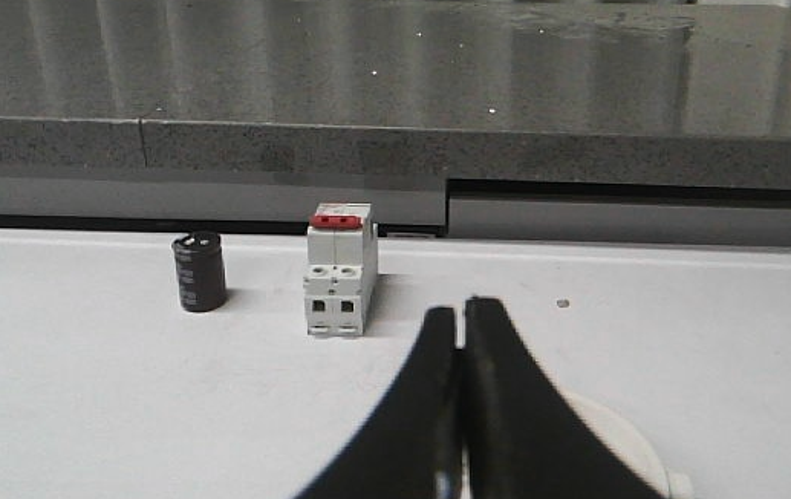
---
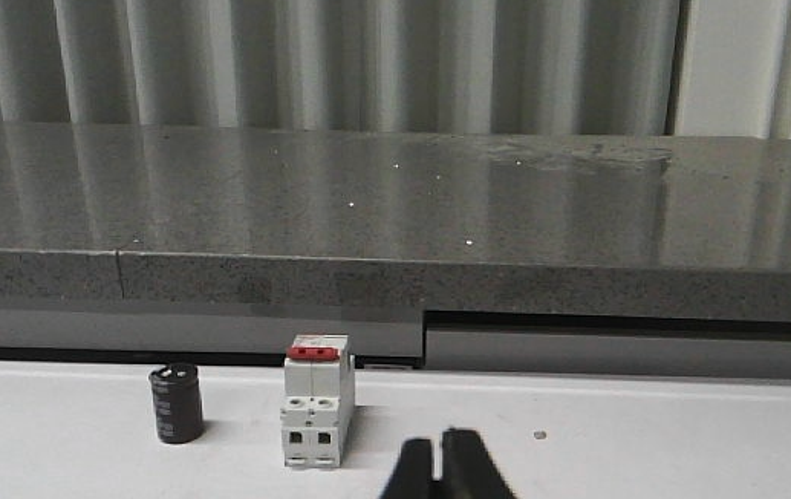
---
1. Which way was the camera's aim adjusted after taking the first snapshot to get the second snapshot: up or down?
up
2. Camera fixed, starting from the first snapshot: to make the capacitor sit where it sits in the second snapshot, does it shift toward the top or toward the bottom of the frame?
toward the bottom
